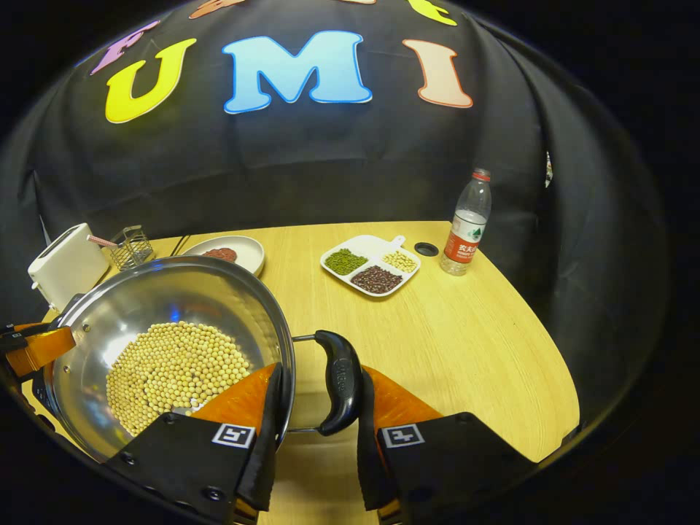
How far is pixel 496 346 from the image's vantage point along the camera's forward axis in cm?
29.0

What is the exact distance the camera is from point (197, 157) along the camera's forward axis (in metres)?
0.458

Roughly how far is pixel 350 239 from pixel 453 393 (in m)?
0.422

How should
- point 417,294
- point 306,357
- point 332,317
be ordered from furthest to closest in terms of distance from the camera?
point 417,294 > point 332,317 > point 306,357

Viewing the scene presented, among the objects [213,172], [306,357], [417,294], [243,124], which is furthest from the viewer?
[213,172]

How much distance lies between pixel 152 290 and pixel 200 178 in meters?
0.463

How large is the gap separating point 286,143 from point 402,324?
1.693 ft

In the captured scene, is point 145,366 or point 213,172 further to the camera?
point 213,172

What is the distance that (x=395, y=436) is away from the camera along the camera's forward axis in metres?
0.060

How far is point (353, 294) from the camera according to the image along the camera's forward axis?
1.274 feet

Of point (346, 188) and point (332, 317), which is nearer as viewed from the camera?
point (332, 317)

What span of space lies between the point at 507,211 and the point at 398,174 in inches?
16.72

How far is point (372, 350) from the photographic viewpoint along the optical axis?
0.295 meters

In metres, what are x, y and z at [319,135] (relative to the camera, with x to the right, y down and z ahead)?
(-0.062, -0.353, 0.491)

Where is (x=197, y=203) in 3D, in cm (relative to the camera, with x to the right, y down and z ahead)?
(-42.0, -19.6, 53.8)

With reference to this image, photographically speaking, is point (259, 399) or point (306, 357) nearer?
point (259, 399)

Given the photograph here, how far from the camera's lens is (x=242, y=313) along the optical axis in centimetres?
18.8

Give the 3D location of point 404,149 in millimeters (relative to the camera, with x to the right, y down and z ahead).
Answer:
(152, -333, 537)

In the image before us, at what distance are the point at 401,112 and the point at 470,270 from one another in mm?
461

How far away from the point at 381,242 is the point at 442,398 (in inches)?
14.45

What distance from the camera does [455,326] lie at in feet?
1.081

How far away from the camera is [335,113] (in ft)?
1.511

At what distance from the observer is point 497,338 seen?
0.994ft
